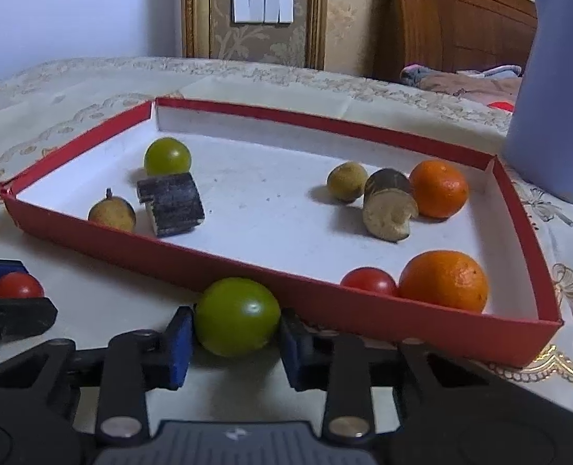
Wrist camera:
Please tell me the depth of the spot at (92, 4) as seen from the camera. Measure in millimeters.
About 784 mm.

Work out whether the spot at (91, 301) or the spot at (329, 193) is the more distant one.
Farther: the spot at (329, 193)

From where this photo was taken, how far away is the spot at (49, 279) in millimeters?
The spot at (49, 279) sits about 187 mm away.

Which of the spot at (115, 423) and the spot at (239, 373) is at the front, depth-wise?
The spot at (115, 423) is closer to the camera.

How far off is the spot at (379, 409) from whoever took this picture in millimeters?
140 mm, roughly.

